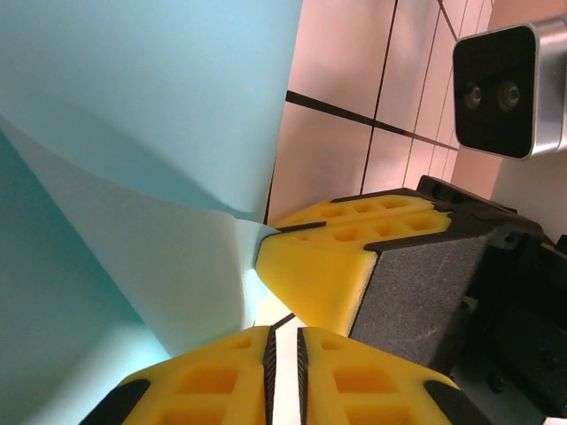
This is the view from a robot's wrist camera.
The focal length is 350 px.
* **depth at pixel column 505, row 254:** 11.5cm
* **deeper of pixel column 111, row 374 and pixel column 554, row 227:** pixel column 554, row 227
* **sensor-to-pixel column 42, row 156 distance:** 6.6cm
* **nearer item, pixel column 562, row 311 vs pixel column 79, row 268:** pixel column 79, row 268
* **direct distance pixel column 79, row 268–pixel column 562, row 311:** 13.2cm
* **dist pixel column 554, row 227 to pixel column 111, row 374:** 14.8cm
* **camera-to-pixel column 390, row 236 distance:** 10.9cm
